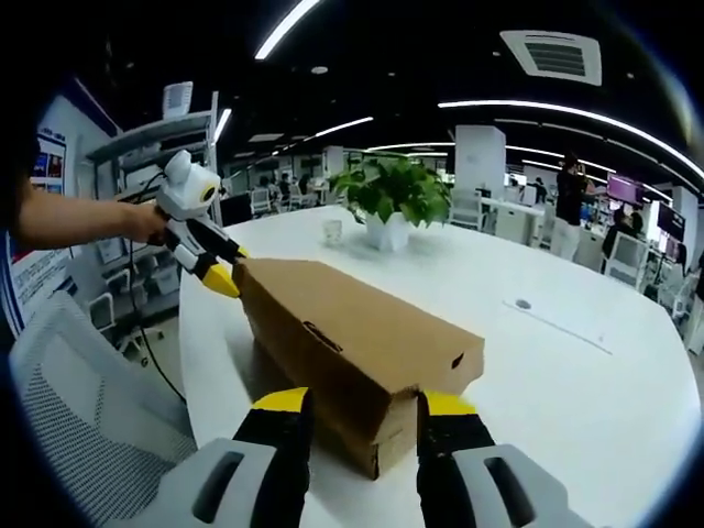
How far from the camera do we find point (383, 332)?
0.141m

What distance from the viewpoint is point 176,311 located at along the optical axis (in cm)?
174.1

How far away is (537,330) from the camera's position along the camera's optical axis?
34.1 cm

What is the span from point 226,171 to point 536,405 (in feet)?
22.666

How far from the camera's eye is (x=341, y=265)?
0.634 meters

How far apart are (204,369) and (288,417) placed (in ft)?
0.998

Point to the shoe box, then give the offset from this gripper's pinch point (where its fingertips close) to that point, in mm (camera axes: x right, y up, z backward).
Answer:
(352, 345), offset (-16, 21, 3)

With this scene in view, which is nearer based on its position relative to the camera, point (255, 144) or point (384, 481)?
point (384, 481)

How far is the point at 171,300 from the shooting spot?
1646 millimetres

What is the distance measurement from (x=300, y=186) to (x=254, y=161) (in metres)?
1.799

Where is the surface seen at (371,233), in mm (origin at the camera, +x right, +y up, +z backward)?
(31, 162, -755)

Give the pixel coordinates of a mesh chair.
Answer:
(81, 440)

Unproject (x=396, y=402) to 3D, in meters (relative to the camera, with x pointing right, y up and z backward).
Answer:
(0.016, -0.055, -0.097)

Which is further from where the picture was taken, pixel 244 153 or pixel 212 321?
pixel 244 153

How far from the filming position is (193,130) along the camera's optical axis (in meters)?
1.476

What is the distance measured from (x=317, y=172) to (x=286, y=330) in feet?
21.867

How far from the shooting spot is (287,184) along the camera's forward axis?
5.269m

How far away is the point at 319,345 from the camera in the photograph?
0.418ft

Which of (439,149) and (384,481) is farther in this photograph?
(439,149)
